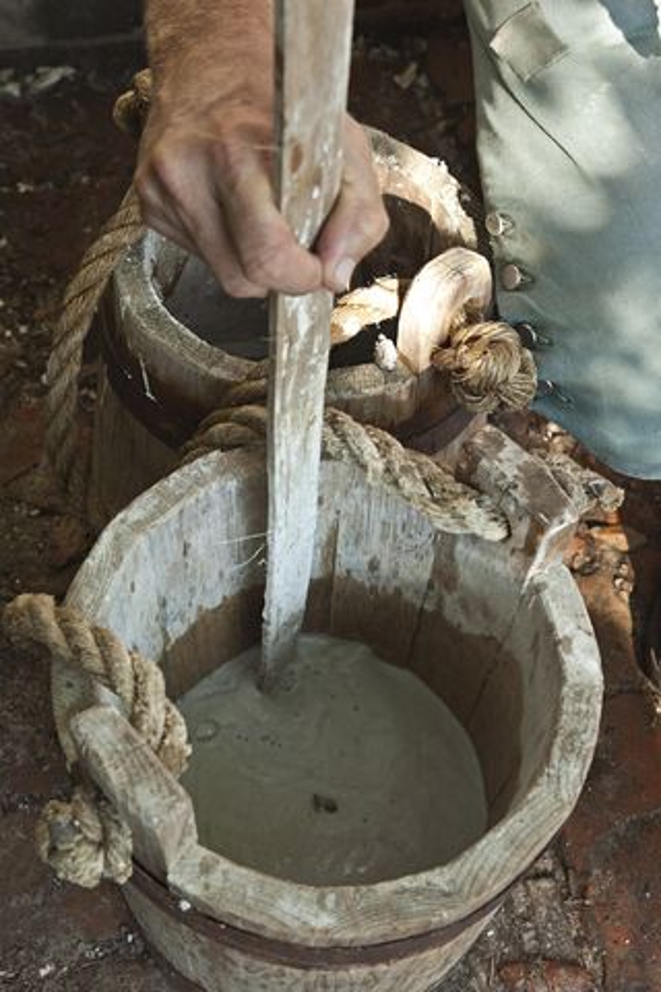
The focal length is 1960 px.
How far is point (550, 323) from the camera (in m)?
1.389
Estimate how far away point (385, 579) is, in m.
1.306
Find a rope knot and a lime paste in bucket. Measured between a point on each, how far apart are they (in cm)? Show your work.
Rope knot: pixel (488, 366), depth ~ 121.2 cm
Lime paste in bucket: pixel (331, 767), depth ~ 132.0 cm
Difference across the image ~ 28.0 cm
Depth difference = 132.0 - 121.2 = 10.8 cm
Straight-line distance = sqrt(difference across the image**2 + depth difference**2) = sqrt(28.0**2 + 10.8**2) = 30.0 cm
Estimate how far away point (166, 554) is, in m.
1.199
